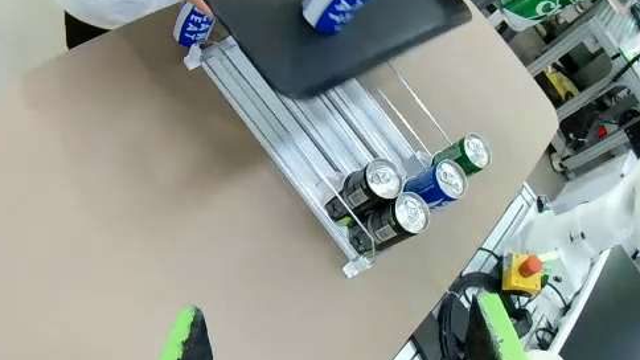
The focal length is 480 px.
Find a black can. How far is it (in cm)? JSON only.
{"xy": [396, 223], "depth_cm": 55.1}
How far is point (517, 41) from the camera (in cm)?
266.1
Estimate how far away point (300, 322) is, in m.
0.585
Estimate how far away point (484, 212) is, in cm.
78.9
